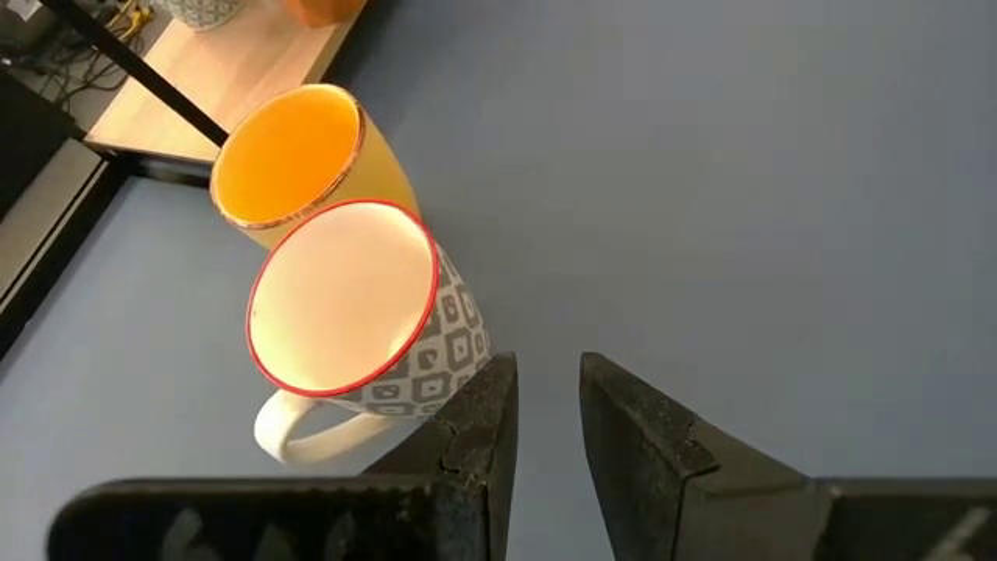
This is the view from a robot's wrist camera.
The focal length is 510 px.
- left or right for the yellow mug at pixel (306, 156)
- Left
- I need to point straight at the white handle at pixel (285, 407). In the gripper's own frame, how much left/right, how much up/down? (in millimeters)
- Left: 95mm, down: 56mm
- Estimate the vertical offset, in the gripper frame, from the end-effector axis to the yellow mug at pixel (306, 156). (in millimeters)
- Up: 26mm
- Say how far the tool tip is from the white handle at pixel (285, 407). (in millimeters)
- Around 131mm
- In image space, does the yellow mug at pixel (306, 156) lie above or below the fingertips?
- Above
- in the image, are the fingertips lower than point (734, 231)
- Yes
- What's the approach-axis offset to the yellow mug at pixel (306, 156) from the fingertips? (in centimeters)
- Around 20.2cm
